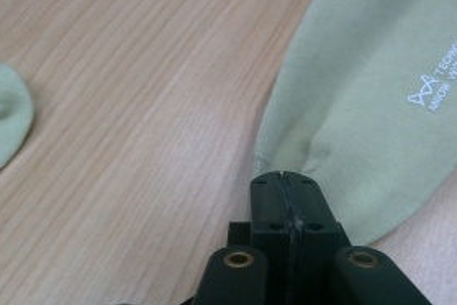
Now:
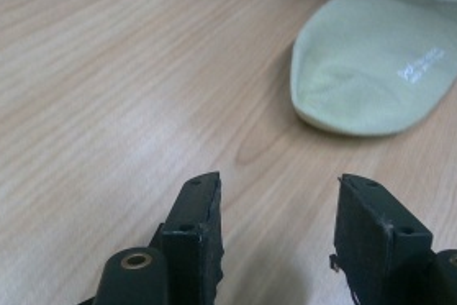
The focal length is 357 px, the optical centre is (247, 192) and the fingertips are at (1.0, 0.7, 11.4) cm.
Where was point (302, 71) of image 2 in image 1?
[272, 159]
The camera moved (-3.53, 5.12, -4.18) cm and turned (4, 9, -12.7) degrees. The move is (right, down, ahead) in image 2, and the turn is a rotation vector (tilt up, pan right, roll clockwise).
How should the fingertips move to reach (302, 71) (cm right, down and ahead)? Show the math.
Match in image 1: (272, 159)
Lens distortion: small
Without the rotation = (272, 159) rotated by (-4, -9, 12.7) degrees = (220, 184)
Disparity in y = 184 − 71 = 113 px
Pixels from centre = 184 − 192 = -8 px
Depth = (focal length × move down − pixels from centre × move ahead) ÷ disparity = (357 × 5.12 − (-8) × (-4.18)) ÷ 113 = (1827.84 − 33.44) ÷ 113 = 1794.4 ÷ 113 = 15.9 cm
Right of the camera = (x − centre x) × depth ÷ focal length = (302 − 247) × 15.9 ÷ 357 = 2.4 cm
Down from the camera = (y − centre y) × depth ÷ focal length = (71 − 192) × 15.9 ÷ 357 = -5.4 cm
Offset = (right, down, depth) − fingertips = (2.4, -5.4, 15.9) − (1.0, 0.7, 11.4) = (1.4, -6.1, 4.5) cm
Between the fingers? no
